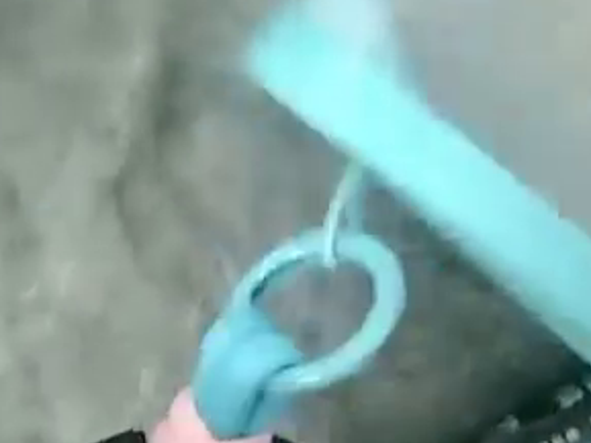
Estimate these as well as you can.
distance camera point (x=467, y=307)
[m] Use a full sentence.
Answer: Point (x=467, y=307) is at a depth of 0.156 m.
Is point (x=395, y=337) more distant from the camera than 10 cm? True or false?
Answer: true
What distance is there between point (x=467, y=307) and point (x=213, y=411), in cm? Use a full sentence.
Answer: Point (x=213, y=411) lies at a distance from point (x=467, y=307) of about 5.7 cm.
